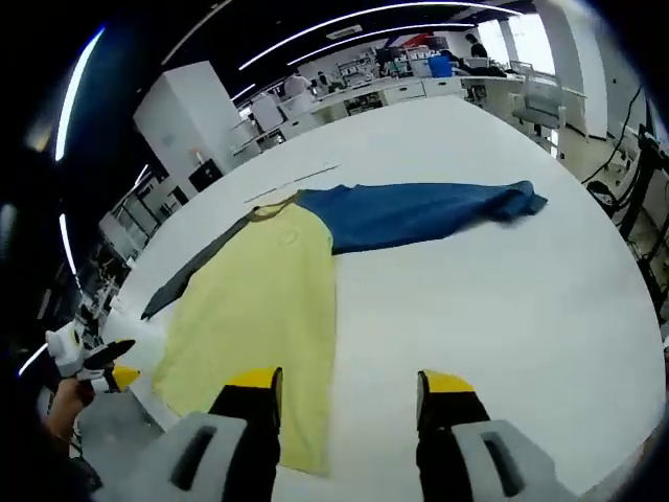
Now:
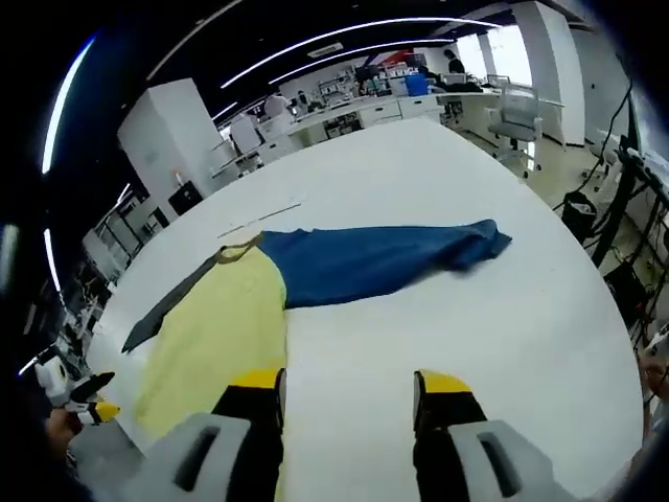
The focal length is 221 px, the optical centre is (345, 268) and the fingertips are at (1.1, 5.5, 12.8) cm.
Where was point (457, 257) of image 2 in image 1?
[500, 209]
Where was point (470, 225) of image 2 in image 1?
[508, 185]
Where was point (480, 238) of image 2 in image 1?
[520, 193]
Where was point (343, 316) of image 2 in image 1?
[393, 260]
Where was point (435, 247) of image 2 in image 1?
[478, 199]
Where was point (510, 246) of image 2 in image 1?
[546, 206]
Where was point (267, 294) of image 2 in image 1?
[310, 245]
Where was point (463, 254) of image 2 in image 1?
[506, 207]
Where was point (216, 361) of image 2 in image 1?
[249, 319]
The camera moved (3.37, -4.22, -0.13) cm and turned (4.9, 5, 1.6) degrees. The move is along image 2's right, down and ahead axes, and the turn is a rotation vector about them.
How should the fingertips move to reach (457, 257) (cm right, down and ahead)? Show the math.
In image 1: (500, 209)
Lens distortion: too large to triangulate
Estimated depth ≈ 22.6 cm
Right of the camera ≈ 12.5 cm
Down from the camera ≈ -1.2 cm
Offset = (right, down, depth) - fingertips = (12.5, -1.2, 22.6) - (1.1, 5.5, 12.8) = (11.4, -6.7, 9.8) cm
Between the fingers? no
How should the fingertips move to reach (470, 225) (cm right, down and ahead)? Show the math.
In image 1: (508, 185)
Lens distortion: too large to triangulate
Estimated depth ≈ 25.2 cm
Right of the camera ≈ 16.4 cm
Down from the camera ≈ -5.7 cm
Offset = (right, down, depth) - fingertips = (16.4, -5.7, 25.2) - (1.1, 5.5, 12.8) = (15.3, -11.2, 12.4) cm
Between the fingers? no
